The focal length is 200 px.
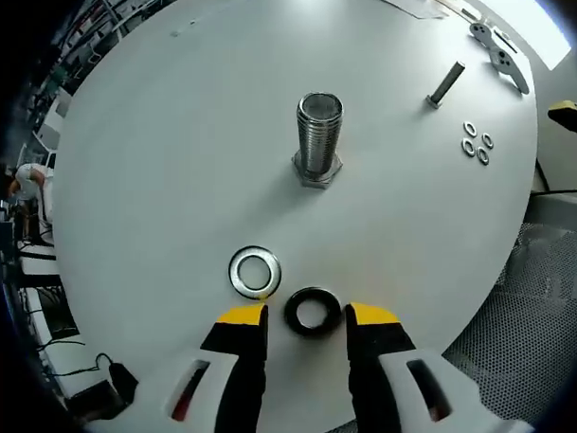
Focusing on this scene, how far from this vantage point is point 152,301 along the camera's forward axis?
0.135m

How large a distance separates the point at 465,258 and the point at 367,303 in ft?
0.314

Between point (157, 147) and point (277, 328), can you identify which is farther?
point (157, 147)

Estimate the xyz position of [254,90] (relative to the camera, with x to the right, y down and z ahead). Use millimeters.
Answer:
(-33, -115, 156)

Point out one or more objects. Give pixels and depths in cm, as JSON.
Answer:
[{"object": "white table", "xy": [177, 158], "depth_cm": 15.2}]

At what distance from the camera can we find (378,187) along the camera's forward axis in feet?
0.431

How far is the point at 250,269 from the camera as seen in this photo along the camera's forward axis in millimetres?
131

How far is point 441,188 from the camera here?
0.126m

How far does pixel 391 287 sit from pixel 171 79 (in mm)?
319

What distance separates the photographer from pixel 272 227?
5.29 inches

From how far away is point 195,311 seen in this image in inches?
5.15

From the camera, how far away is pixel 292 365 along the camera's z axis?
11.8 centimetres

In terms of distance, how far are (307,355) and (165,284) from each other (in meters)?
0.124

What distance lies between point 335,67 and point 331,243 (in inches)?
6.54

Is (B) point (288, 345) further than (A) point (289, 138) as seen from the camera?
No

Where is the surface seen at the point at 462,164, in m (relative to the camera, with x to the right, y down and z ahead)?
(0.157, -0.049, 0.126)

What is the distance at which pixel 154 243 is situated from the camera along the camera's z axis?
0.143 m
